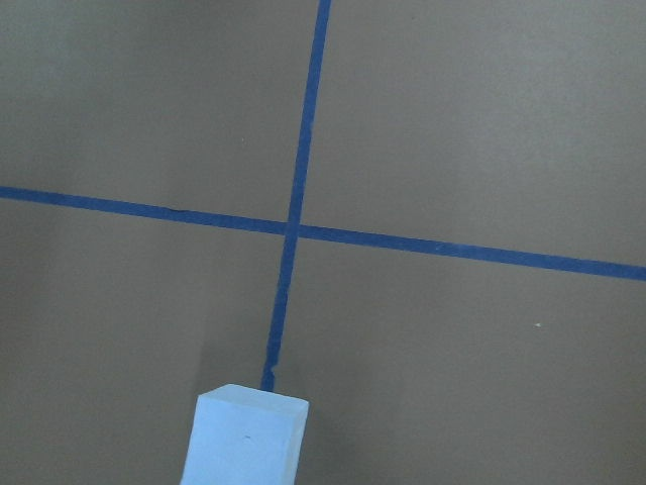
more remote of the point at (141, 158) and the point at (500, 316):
The point at (141, 158)
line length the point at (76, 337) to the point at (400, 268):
254 mm
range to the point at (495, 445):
311 mm
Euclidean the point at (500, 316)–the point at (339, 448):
144 mm
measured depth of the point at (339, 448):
322 mm
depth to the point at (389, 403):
324 mm
